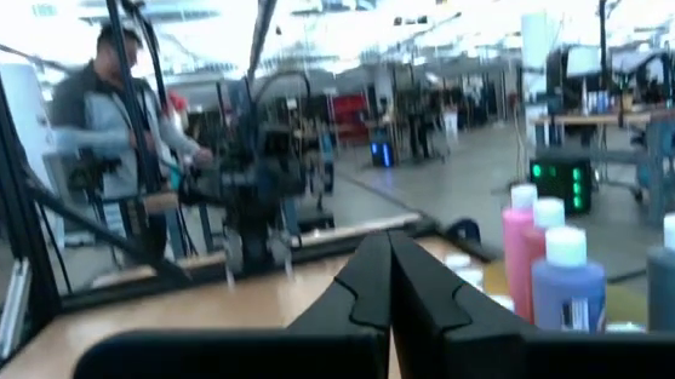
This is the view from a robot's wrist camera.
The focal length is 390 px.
Q: need distance the point at (x=218, y=300) to the point at (x=578, y=4)
Use m. No need to be exact.
A: 4.6
Q: Looking at this photo, what's the depth of the point at (x=424, y=67)? Use m. No need to be exact.
A: 5.3
Q: Could you estimate how far the point at (x=218, y=300) is from the camera? Use m. No need to be exact.
A: 0.7
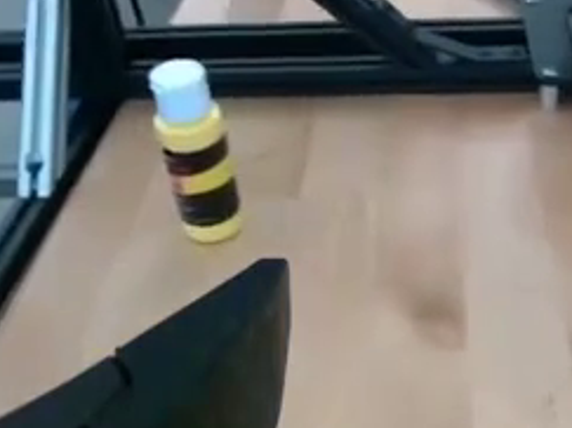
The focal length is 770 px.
Q: need distance the point at (x=549, y=405) to the point at (x=38, y=38)
Use m. No need to be exact.
A: 0.4
Q: Looking at this photo, what's the depth of the point at (x=307, y=391)? Use m. No need to be exact.
A: 0.4
Q: Could you estimate how far the point at (x=549, y=405) is from the camera? Use m. No need to be exact.
A: 0.3
